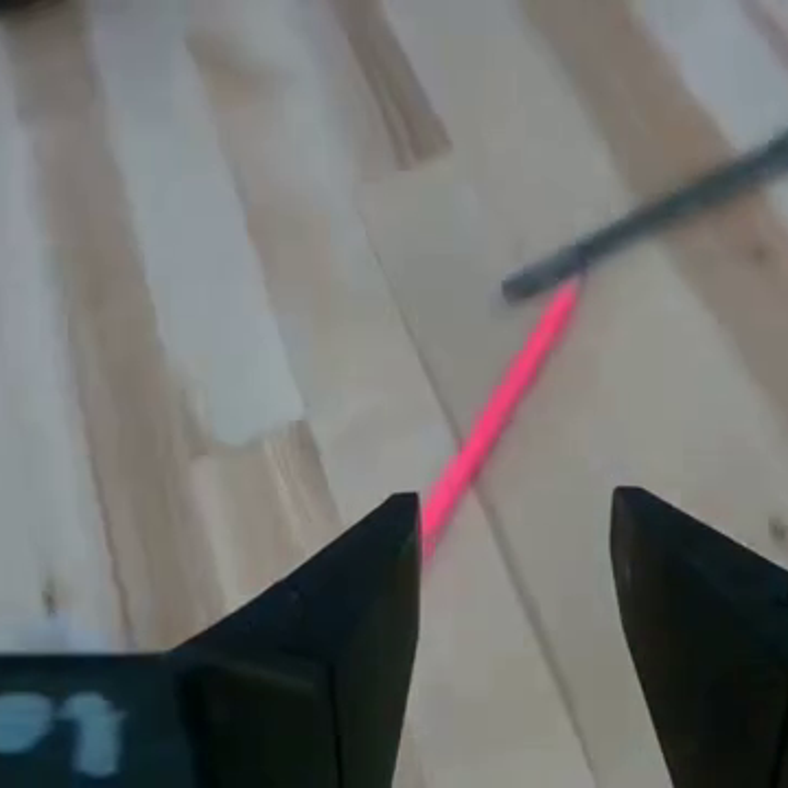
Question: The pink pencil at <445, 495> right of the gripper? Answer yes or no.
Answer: no

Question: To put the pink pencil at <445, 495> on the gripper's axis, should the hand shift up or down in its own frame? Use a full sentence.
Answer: For pointing at the pink pencil at <445, 495>, the required vertical shift in the tool frame is down.

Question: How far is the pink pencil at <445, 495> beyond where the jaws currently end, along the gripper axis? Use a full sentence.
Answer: Ignoring sideways offset, the pink pencil at <445, 495> is ahead of the fingertips along the gripper's pointing direction by 104mm.

